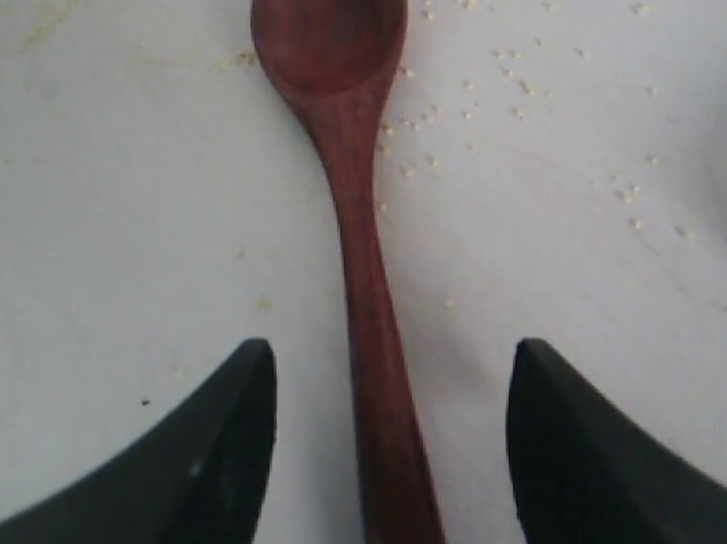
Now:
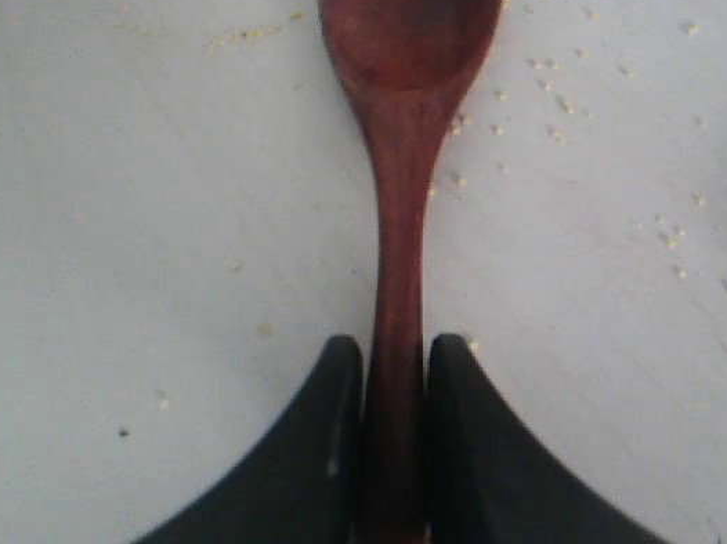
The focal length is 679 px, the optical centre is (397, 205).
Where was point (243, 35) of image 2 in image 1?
[242, 56]
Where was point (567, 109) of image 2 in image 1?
[528, 91]
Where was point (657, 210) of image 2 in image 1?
[614, 171]
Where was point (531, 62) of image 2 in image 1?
[495, 54]
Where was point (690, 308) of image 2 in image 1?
[647, 255]
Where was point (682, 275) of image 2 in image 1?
[638, 226]
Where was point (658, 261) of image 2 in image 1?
[616, 216]
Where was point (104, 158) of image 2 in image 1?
[126, 170]
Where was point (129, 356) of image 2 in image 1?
[148, 335]
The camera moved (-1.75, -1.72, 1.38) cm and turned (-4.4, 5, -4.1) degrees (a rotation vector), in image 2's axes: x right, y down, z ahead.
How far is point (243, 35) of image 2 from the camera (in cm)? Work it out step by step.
In image 1: (242, 56)
Lens distortion: small
Without the rotation = (242, 56) rotated by (4.4, -5, 4.1) degrees = (188, -17)
Shift in x = 188 − 243 = -55 px
Pixels from centre = 188 − 397 = -209 px
Depth = (focal length × move right − pixels from centre × move ahead) / shift = (679 × (-1.75) − (-209) × 1.38) / (-55) = (-1188.25 − (-288.42)) / (-55) = -899.83 / (-55) = 16.4 cm
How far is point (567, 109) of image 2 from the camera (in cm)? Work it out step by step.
In image 1: (528, 91)
Lens distortion: small
Without the rotation = (528, 91) rotated by (4.4, -5, 4.1) degrees = (479, 46)
Shift in x = 479 − 567 = -88 px
Pixels from centre = 479 − 397 = 82 px
Depth = (focal length × move right − pixels from centre × move ahead) / shift = (679 × (-1.75) − 82 × 1.38) / (-88) = (-1188.25 − 113.16) / (-88) = -1301.41 / (-88) = 14.8 cm
